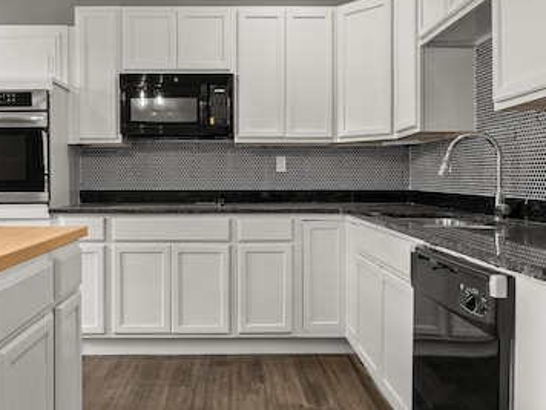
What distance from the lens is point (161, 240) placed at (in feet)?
10.2

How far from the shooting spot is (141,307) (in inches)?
123

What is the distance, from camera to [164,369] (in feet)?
9.85

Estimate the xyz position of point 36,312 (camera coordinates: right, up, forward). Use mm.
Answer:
(-712, -320, 1481)

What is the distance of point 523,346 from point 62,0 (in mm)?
3614

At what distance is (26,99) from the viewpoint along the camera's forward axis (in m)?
2.91

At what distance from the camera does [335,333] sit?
3.27 meters

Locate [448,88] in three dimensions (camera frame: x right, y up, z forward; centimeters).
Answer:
(97, 66, 287)

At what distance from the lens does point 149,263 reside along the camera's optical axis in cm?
311

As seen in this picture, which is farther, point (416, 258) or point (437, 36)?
point (437, 36)

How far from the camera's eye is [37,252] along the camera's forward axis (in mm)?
1459

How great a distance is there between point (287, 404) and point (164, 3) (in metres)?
2.82

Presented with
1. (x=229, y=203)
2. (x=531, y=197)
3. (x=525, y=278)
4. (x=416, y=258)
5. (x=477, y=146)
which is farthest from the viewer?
(x=229, y=203)

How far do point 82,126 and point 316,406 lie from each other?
2257 mm

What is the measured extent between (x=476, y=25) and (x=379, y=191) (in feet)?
5.37

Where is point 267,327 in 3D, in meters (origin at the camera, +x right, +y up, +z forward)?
(-0.04, -0.76, 3.23)

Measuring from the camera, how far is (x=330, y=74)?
11.3ft

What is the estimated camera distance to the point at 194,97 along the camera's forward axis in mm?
3313

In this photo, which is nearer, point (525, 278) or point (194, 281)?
point (525, 278)

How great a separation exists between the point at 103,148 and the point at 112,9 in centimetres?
100

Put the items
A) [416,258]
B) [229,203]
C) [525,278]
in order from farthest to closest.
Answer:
[229,203]
[416,258]
[525,278]

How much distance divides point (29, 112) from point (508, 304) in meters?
2.72

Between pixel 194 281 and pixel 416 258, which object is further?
pixel 194 281
